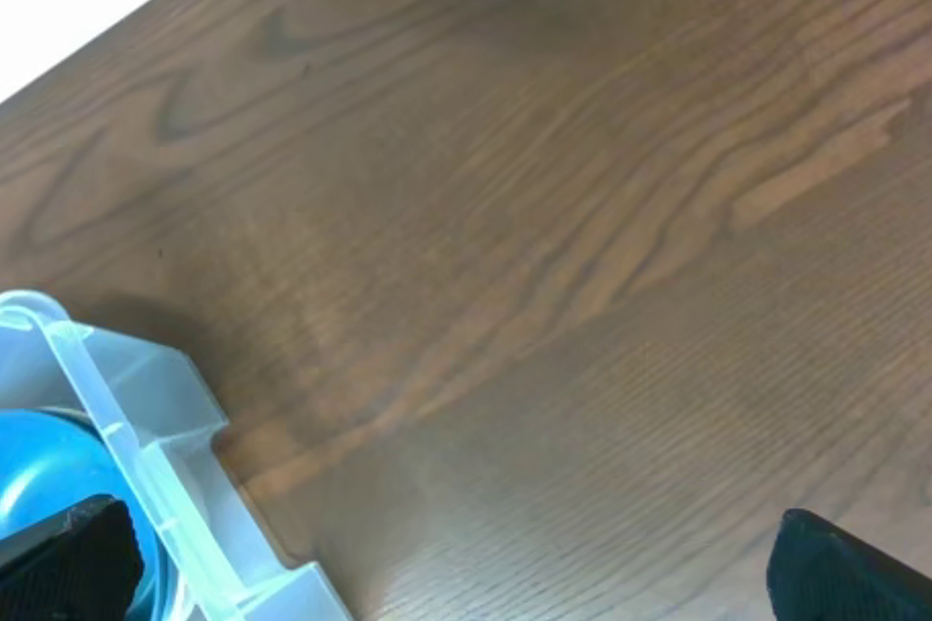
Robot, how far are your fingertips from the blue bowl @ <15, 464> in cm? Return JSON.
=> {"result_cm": 39.5}
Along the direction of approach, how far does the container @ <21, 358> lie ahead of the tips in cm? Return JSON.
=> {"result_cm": 23.7}
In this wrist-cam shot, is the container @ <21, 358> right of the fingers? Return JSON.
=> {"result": false}
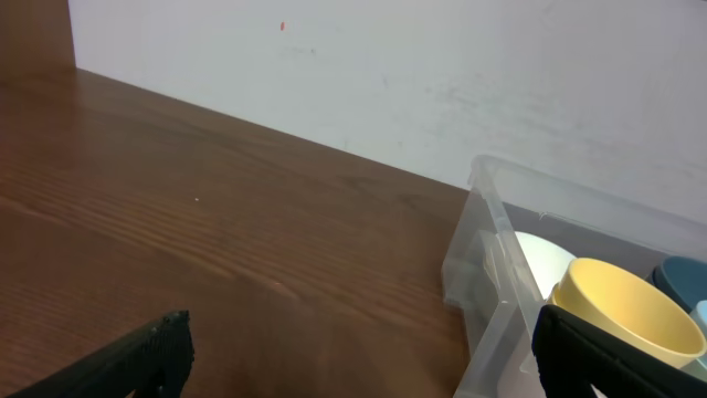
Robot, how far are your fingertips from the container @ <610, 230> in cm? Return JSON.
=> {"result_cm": 41.1}
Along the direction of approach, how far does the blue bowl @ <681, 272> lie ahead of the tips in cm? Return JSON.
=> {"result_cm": 21.8}
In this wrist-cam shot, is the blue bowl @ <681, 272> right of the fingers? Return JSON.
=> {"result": true}
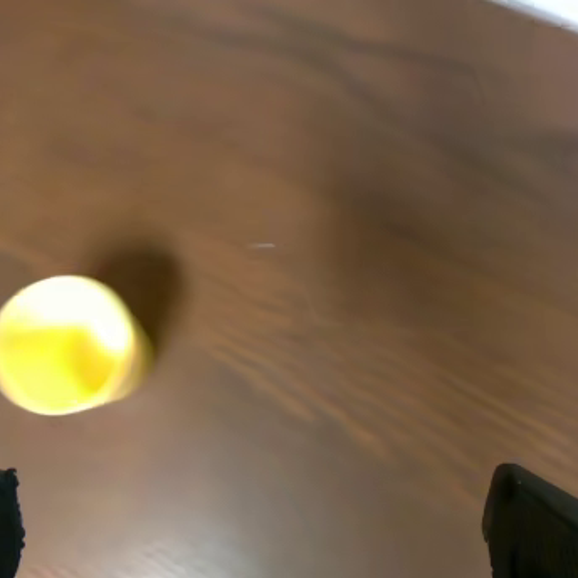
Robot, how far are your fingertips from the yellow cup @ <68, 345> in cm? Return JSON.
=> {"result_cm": 30.2}
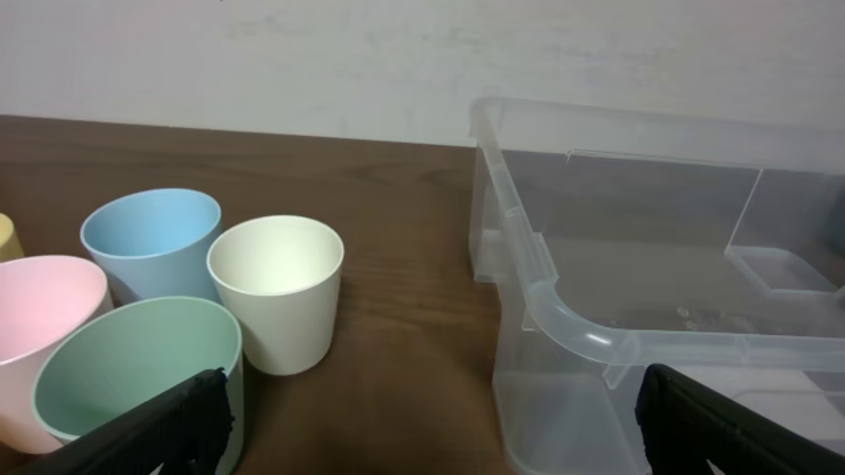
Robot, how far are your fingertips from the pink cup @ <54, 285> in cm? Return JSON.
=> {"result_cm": 24.9}
